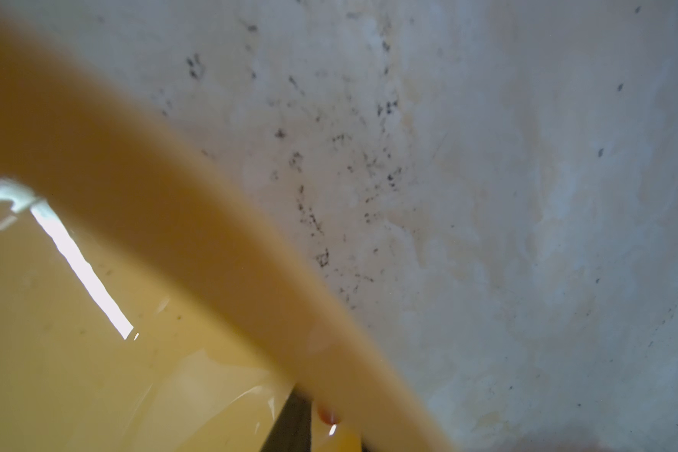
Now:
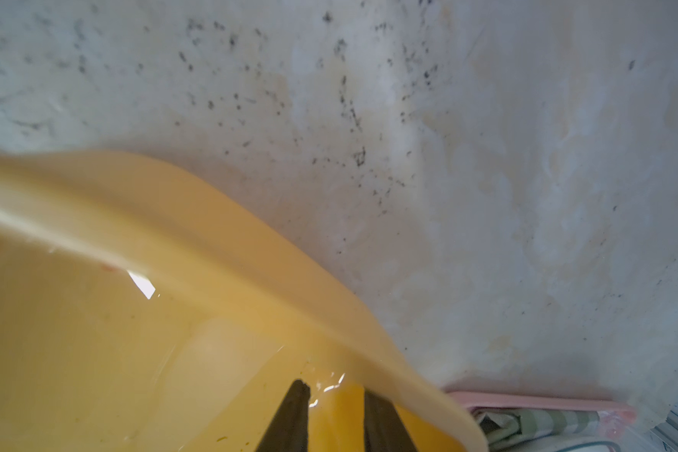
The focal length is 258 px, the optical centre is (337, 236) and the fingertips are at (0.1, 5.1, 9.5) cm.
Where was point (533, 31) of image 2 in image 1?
[499, 129]
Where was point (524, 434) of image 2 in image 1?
out of view
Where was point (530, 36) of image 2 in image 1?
[496, 134]
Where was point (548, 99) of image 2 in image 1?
[520, 188]
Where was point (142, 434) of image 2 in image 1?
out of view
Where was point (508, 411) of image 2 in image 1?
out of view
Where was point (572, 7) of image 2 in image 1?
[536, 106]
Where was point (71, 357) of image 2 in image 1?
out of view
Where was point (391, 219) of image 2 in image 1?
[361, 313]
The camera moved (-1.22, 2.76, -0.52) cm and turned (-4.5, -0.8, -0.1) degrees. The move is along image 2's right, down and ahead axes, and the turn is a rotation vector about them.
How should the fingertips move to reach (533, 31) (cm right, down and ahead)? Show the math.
Same point in image 1: (499, 129)
Lens distortion: small, but non-square pixels can throw off triangulation
Estimated depth ≈ 9.5 cm
Right of the camera ≈ 7.2 cm
Down from the camera ≈ -7.0 cm
From the fingertips = (right, down, depth) - fingertips = (7.2, -7.0, 9.5) - (0.1, 5.1, 9.5) = (7.1, -12.1, 0.0) cm
Would closing now pinch that exact spot? no
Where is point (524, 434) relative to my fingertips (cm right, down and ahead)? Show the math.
Same point in image 1: out of view, so can't triangulate
Estimated depth ≈ 17.4 cm
Right of the camera ≈ 12.7 cm
Down from the camera ≈ 12.5 cm
From the fingertips = (right, down, depth) - fingertips = (12.7, 12.5, 17.4) - (0.1, 5.1, 9.5) = (12.6, 7.4, 7.9) cm
Would closing now pinch that exact spot? no
